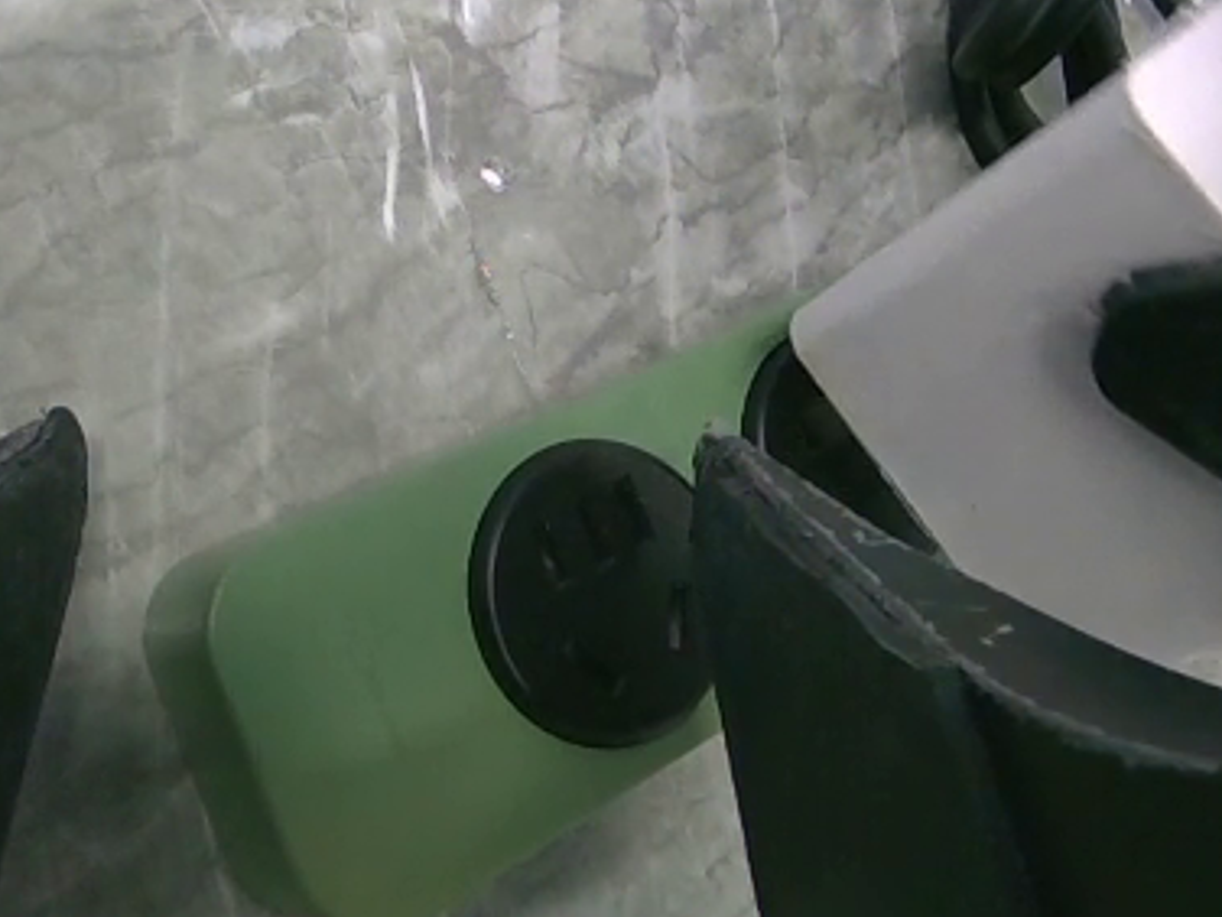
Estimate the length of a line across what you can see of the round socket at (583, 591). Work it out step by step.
Real span ≈ 3.5 cm
Opposite edges: (570, 444), (597, 745)
Span in the image = √((597 - 570)² + (745 - 444)²) = 302 px
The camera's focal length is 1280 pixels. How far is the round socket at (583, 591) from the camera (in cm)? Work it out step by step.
Distance = focal length × real span / span in the image = 1280 × 3.5 / 302 = 14.8 cm
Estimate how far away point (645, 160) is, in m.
0.223
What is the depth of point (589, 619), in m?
0.150
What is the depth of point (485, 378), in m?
0.194
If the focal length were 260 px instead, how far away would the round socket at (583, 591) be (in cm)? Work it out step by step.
Distance = focal length × real span / span in the image = 260 × 3.5 / 302 = 3.0 cm
